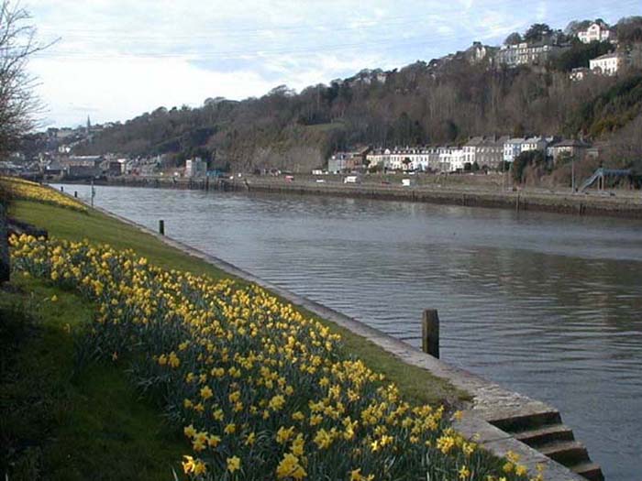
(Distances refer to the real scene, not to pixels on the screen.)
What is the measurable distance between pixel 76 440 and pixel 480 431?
435 cm

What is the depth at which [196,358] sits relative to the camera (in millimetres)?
8234

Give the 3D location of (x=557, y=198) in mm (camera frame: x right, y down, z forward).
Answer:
(22719, -4059, 77688)

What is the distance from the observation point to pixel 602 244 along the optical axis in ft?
145

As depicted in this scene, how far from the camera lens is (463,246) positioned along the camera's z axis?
1598 inches

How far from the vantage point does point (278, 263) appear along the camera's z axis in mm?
31984

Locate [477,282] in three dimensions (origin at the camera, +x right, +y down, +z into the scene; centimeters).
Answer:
(539, 145, 2784)

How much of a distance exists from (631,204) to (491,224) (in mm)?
18718

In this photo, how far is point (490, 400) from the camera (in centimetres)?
1006

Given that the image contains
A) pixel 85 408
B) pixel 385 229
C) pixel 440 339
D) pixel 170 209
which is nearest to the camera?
pixel 85 408

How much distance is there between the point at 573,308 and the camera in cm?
2314

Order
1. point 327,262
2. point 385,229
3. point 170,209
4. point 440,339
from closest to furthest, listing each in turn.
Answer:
1. point 440,339
2. point 327,262
3. point 385,229
4. point 170,209

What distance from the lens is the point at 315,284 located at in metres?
26.3

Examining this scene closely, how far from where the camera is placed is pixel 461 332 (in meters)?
19.1

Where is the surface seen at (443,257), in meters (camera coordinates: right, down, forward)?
(5.37, 0.76, 35.44)

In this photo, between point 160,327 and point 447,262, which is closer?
point 160,327

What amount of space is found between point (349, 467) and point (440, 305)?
16980 millimetres

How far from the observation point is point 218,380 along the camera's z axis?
25.0 feet

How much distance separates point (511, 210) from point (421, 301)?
5715cm

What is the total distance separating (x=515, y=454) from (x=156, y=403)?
10.8 ft

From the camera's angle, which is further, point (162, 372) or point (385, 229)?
point (385, 229)

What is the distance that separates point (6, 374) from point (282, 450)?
2.48 m

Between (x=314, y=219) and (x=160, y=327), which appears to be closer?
(x=160, y=327)
